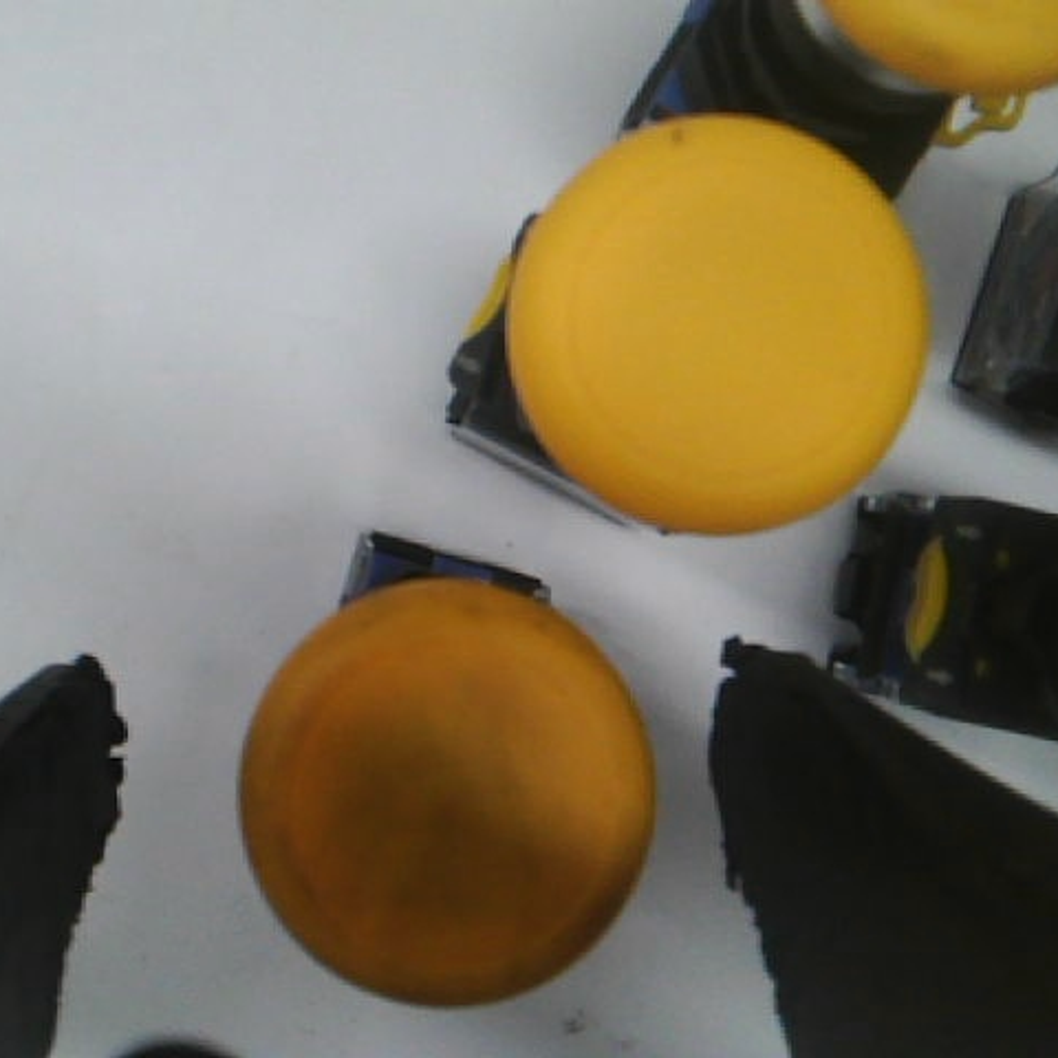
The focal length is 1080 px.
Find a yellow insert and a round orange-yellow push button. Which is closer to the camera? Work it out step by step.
Yellow insert: pixel (929, 598), depth: about 13.9 cm
Round orange-yellow push button: pixel (448, 823), depth: about 9.7 cm
Compare the depths: 9.7 < 13.9
Answer: round orange-yellow push button
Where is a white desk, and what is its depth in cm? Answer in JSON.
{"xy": [38, 331], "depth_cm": 17.3}
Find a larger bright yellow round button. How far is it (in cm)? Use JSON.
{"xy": [717, 325], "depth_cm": 9.9}
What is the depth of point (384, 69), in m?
0.175
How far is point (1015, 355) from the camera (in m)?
0.158
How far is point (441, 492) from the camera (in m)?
0.173
